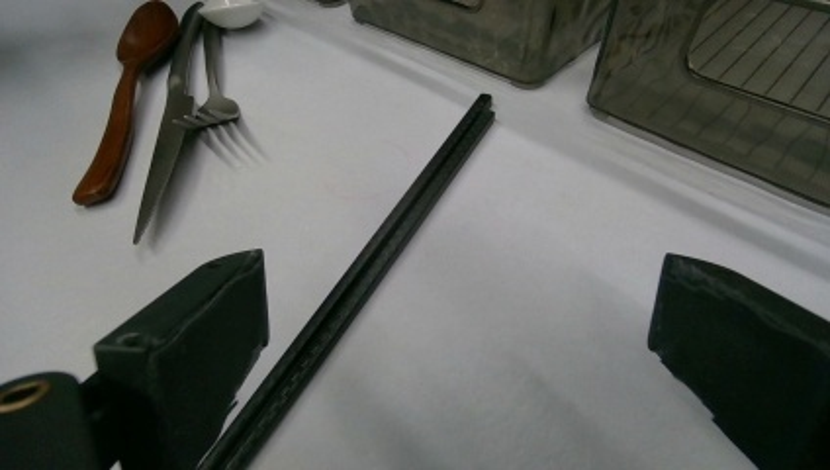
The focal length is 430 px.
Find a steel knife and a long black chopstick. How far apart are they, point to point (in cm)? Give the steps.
Steel knife: pixel (181, 98), depth: about 22.9 cm
Long black chopstick: pixel (398, 228), depth: about 16.4 cm
Difference across the image: about 14.0 cm
Depth difference = 22.9 - 16.4 = 6.5 cm
Straight-line distance = sqrt(difference across the image^2 + depth difference^2) = sqrt(14.0^2 + 6.5^2) = 15.4 cm
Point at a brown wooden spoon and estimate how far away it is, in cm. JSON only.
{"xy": [151, 30], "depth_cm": 26.7}
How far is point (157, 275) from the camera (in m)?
0.161
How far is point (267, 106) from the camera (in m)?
0.229
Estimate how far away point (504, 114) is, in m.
0.206
